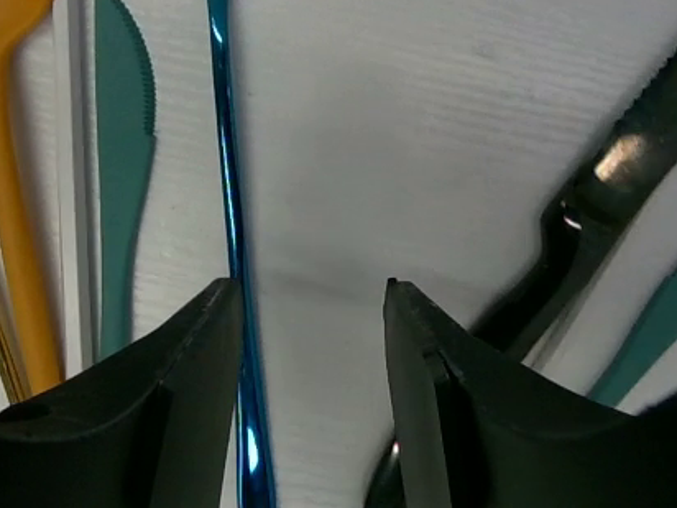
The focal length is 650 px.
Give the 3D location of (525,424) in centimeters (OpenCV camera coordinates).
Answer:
(1.8, 1.7, 6.6)

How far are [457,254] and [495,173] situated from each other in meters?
0.023

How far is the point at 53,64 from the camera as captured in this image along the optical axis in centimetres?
14.8

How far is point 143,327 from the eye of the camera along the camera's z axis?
17.4 cm

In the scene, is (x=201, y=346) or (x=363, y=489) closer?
(x=201, y=346)

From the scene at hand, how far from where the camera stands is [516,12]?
149 millimetres

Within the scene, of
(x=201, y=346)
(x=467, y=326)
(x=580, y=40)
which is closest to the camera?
(x=201, y=346)

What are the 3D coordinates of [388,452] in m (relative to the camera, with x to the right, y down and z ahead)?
(0.014, 0.056, 0.188)

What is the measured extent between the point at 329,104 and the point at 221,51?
0.094ft

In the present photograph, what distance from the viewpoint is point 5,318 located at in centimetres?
17.0

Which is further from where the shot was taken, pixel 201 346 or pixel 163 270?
pixel 163 270

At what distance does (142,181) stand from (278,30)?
0.050 m

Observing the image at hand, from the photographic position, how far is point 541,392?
0.083 meters

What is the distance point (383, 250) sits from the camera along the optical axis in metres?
0.168

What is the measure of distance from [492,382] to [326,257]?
8.6 cm

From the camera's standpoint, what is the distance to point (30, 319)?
0.166 meters

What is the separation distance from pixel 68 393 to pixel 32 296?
93mm

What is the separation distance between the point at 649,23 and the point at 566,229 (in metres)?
0.053

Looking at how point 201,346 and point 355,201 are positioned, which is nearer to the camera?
point 201,346

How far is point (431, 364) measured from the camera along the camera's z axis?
0.093m

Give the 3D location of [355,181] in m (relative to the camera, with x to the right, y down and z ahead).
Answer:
(0.004, -0.018, 0.162)

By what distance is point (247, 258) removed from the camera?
0.550 feet

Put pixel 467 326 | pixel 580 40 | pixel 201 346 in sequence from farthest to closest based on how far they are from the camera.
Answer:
pixel 467 326 > pixel 580 40 > pixel 201 346
